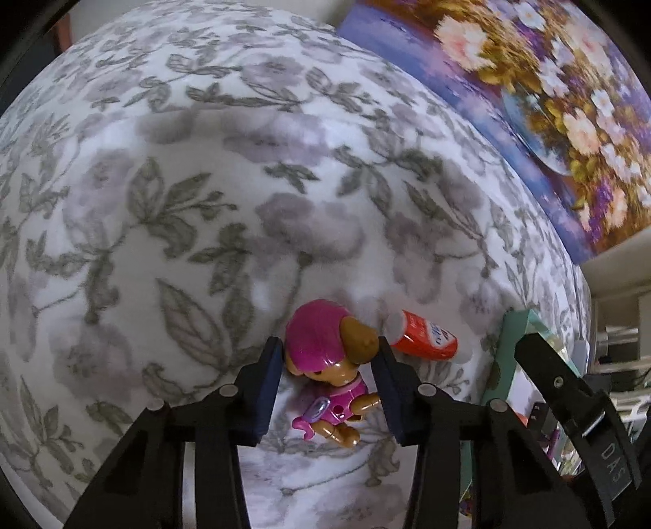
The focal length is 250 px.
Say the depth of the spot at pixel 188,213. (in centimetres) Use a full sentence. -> The camera sees the spot at pixel 188,213 at a depth of 13.0 centimetres.
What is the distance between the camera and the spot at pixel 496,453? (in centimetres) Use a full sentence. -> From where the picture was taken, the spot at pixel 496,453 is about 4.2 centimetres away.
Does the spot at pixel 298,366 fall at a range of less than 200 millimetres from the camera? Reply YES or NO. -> YES
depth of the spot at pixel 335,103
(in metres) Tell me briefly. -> The spot at pixel 335,103 sits 0.183 metres from the camera.
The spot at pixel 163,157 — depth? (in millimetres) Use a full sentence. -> The camera is separated from the spot at pixel 163,157 by 130 millimetres.
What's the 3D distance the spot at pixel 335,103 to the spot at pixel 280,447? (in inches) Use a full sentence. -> The distance of the spot at pixel 335,103 from the spot at pixel 280,447 is about 10.5 inches.
